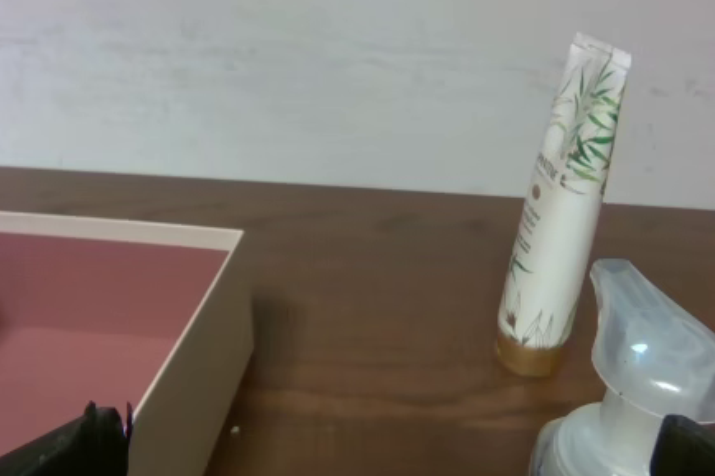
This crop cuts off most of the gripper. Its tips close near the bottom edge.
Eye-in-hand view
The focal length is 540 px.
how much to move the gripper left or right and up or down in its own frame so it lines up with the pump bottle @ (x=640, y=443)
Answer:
64 mm to the right, 27 mm down.
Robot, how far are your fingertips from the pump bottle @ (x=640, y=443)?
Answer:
76 mm.
